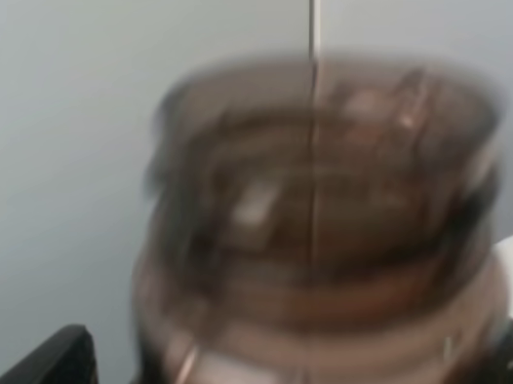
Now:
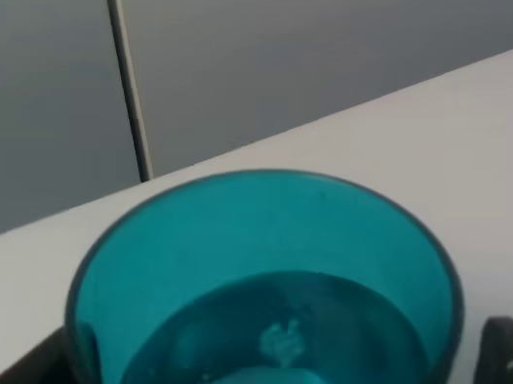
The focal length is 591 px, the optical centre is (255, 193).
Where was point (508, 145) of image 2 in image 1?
out of view
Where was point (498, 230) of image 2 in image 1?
out of view
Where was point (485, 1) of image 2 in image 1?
out of view
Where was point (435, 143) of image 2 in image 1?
out of view
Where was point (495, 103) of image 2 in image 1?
out of view
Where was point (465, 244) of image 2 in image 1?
out of view
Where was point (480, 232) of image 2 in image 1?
out of view
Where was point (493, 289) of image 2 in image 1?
out of view
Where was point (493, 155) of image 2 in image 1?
out of view
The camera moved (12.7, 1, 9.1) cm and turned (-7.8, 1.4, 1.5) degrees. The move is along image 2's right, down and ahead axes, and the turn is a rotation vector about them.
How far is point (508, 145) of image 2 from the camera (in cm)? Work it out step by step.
In image 1: out of view, so can't triangulate
Depth ≈ 31.9 cm
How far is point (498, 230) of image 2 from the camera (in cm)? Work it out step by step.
In image 1: out of view, so can't triangulate
Depth ≈ 26.0 cm
